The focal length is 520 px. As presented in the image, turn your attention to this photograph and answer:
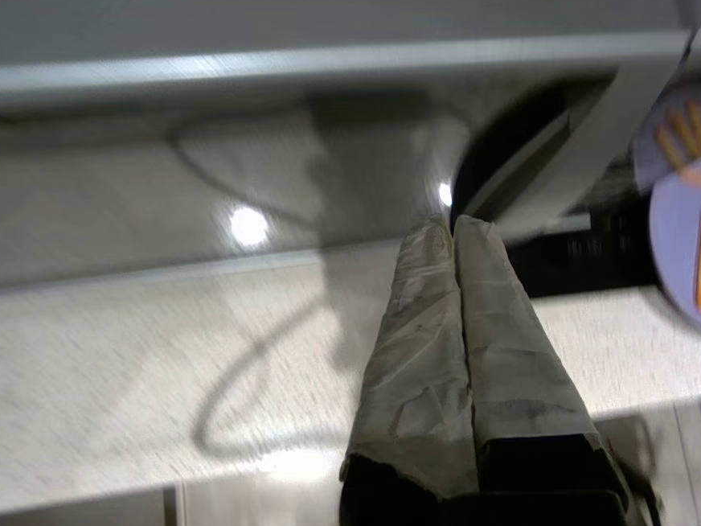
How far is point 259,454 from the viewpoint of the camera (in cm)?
40.9

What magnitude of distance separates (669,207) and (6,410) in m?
0.565

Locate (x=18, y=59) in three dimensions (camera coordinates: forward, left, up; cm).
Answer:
(15.8, 9.4, 5.8)

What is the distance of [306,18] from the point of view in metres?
0.166

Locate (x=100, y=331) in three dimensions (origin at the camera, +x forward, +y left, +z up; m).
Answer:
(0.423, 0.192, -0.053)

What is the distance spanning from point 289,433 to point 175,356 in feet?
0.349

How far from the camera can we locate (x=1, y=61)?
15.8 centimetres

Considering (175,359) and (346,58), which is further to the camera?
(175,359)

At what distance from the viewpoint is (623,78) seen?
0.608ft

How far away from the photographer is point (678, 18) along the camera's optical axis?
17.1 centimetres

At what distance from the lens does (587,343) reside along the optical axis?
17.09 inches

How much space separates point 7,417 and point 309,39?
1.266ft

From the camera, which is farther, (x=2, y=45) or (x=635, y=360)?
(x=635, y=360)

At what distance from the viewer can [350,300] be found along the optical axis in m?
0.435

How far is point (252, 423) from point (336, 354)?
82 millimetres

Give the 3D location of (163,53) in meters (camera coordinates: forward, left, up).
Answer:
(0.161, 0.055, 0.062)

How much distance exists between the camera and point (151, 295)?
1.409 ft

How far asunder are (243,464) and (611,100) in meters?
0.352

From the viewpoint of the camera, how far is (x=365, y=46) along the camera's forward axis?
0.168 meters

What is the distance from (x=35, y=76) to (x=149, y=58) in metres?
0.032

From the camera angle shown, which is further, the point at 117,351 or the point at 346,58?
the point at 117,351
